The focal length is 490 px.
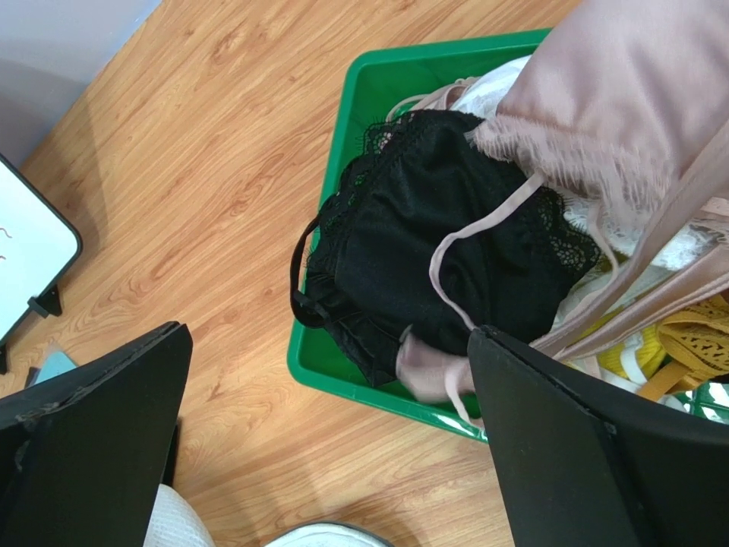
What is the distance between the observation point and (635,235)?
209mm

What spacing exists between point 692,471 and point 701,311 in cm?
19.1

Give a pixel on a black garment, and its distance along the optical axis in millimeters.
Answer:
(396, 223), 268 millimeters

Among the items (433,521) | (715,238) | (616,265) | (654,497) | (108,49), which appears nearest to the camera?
(654,497)

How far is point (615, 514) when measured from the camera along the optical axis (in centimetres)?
7.4

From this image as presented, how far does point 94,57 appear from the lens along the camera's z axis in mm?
646

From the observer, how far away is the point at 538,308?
9.41 inches

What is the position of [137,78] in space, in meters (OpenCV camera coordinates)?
(-0.296, -0.253, 0.611)

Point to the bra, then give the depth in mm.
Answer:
(648,125), 183 mm

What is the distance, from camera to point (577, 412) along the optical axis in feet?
0.28

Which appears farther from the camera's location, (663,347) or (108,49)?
(108,49)

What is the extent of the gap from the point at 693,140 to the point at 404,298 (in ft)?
0.47

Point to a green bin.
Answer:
(357,125)

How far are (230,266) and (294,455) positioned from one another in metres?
0.19

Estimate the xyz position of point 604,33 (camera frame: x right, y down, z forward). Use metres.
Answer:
(0.090, -0.091, 0.190)

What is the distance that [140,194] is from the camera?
569 mm

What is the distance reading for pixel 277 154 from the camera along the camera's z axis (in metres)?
0.47

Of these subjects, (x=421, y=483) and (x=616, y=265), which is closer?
(x=616, y=265)

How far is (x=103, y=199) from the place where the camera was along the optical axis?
0.61 m

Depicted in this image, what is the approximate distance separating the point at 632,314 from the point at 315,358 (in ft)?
0.69
